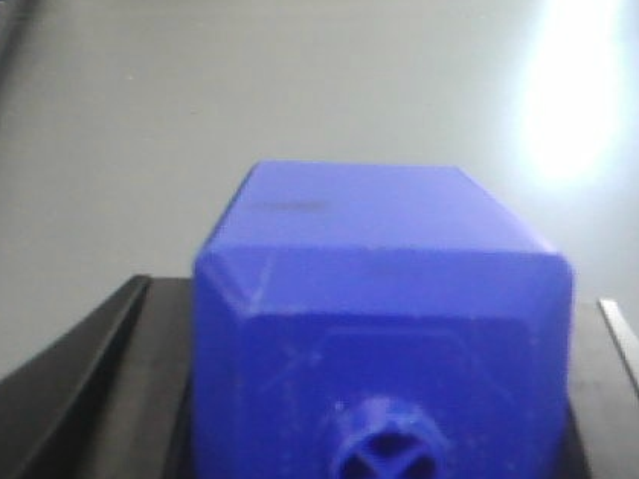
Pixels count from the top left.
Of the surface at (375, 337) and the surface at (80, 261), the one nearer the lens is the surface at (375, 337).
From the camera's viewpoint, the farther of the surface at (389, 261) and the surface at (104, 125) is the surface at (104, 125).
From where the picture was taken, the surface at (26, 450) is about 0.08m away.
Straight-line distance, the surface at (241, 16) to the surface at (331, 38): 0.34m.
The surface at (389, 261) lies at a distance from the surface at (26, 450) of about 0.04m.
From where the picture was taken, the surface at (241, 16) is about 2.46m away.
The depth at the surface at (331, 38) is 2.33m.
